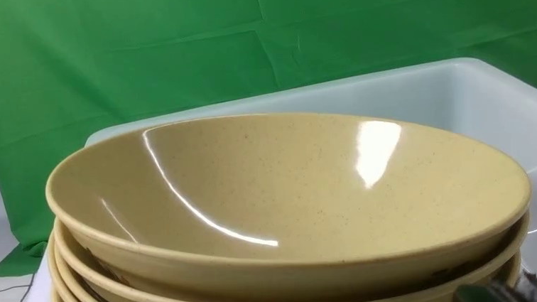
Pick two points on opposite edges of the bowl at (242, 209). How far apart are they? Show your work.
Physical size ~ 18.0 cm
Edges: (52, 209), (525, 209)
Size in the image = 525 - 52 = 473 px
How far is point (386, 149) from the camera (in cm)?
36.7
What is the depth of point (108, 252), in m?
0.229
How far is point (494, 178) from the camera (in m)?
0.292
